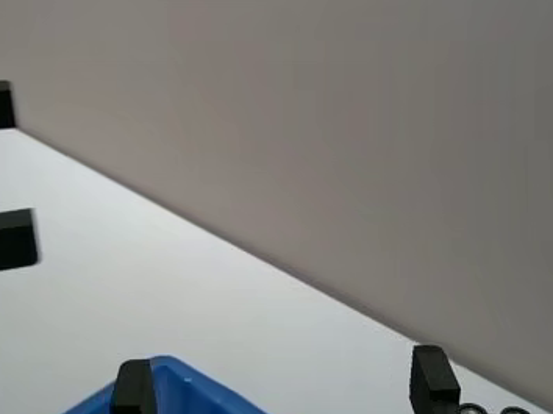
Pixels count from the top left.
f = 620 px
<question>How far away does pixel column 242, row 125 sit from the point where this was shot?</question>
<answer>59.2 cm.</answer>
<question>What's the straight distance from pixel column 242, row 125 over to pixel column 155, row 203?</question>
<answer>14.6 cm.</answer>
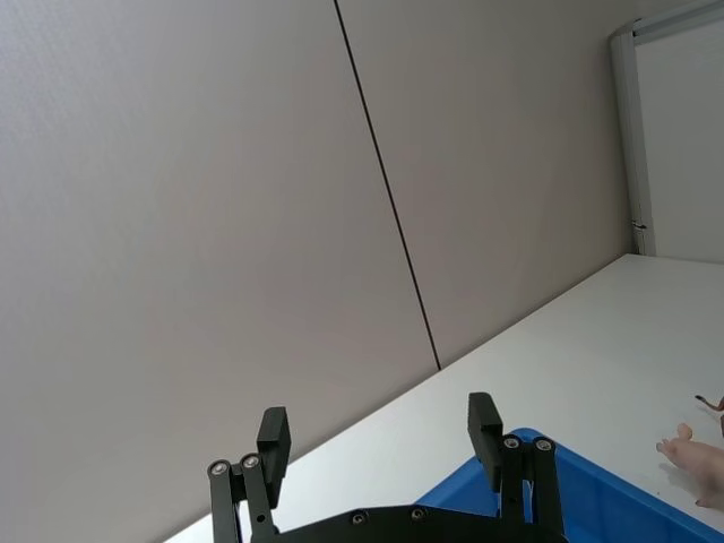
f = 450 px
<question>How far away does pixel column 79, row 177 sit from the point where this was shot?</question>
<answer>39.2 cm.</answer>
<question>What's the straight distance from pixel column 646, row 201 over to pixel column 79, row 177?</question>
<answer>76.6 cm.</answer>
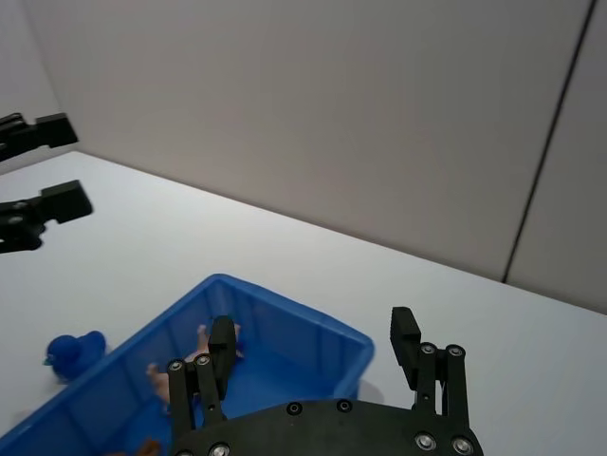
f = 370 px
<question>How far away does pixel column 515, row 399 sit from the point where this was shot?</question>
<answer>32.2 cm.</answer>
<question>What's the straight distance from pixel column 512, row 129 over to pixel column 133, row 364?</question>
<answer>41.6 cm.</answer>
